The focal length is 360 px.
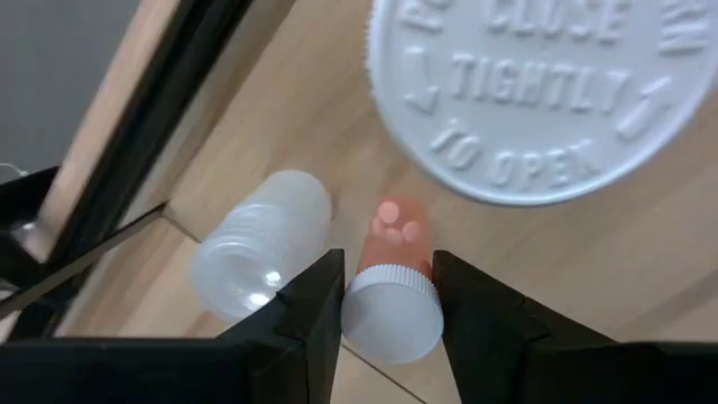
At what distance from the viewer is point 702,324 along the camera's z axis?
0.197 metres

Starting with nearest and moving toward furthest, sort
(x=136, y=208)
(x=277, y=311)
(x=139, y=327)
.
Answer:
(x=277, y=311)
(x=136, y=208)
(x=139, y=327)

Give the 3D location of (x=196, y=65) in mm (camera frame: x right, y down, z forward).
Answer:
(-80, -68, 177)

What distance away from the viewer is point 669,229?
0.180m

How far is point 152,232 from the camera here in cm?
22.3

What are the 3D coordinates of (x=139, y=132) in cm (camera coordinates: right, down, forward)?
(-11.7, -3.8, 19.0)

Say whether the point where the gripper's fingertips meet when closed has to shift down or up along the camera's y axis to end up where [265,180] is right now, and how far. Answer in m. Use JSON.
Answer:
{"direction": "up", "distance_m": 0.032}

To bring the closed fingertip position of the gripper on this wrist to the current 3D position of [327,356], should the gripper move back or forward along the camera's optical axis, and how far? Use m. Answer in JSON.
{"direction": "back", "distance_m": 0.033}

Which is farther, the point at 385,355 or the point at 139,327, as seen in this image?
the point at 139,327

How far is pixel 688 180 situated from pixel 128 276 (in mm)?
323

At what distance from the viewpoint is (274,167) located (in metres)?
0.195

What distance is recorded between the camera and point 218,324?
0.803ft

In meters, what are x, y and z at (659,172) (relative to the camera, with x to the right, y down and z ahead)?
(0.141, -0.015, 0.170)

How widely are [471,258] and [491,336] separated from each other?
13.6 cm

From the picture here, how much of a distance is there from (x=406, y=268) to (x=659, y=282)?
0.179 meters

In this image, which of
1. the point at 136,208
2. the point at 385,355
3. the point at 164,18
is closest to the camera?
the point at 385,355

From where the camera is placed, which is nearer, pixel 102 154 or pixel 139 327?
pixel 102 154

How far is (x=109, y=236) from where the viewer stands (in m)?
0.196

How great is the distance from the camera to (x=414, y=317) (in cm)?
8.7

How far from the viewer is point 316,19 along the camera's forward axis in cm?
16.4

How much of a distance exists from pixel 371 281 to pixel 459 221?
117 mm

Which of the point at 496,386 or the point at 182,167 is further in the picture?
the point at 182,167

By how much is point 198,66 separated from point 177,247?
111mm

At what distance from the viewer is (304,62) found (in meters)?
0.172

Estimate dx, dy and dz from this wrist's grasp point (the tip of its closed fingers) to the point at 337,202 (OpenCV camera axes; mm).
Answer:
(-23, -20, 89)

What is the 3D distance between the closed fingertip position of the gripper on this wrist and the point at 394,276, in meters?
0.022

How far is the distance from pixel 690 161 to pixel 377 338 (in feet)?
0.575
